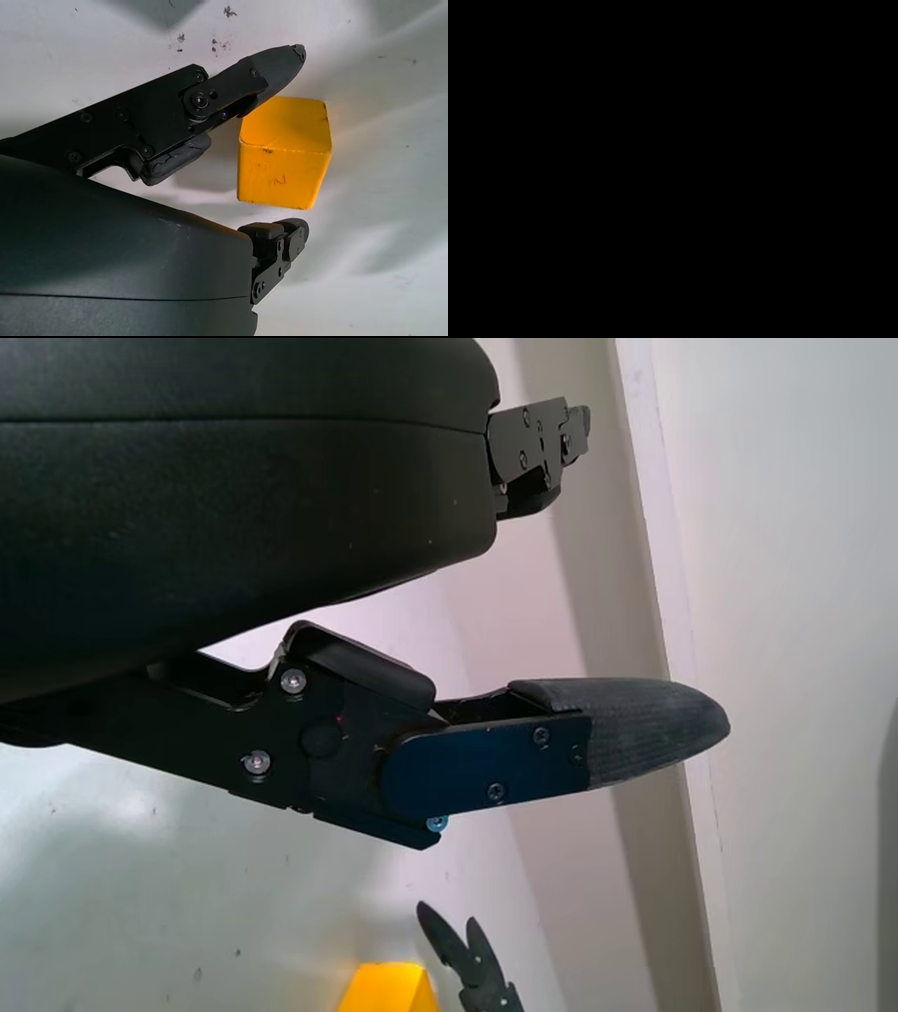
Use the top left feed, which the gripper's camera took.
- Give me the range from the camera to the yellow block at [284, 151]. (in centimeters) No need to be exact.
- about 14 centimeters
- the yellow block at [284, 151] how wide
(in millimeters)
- about 46 millimeters
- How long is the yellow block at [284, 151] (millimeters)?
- about 65 millimeters
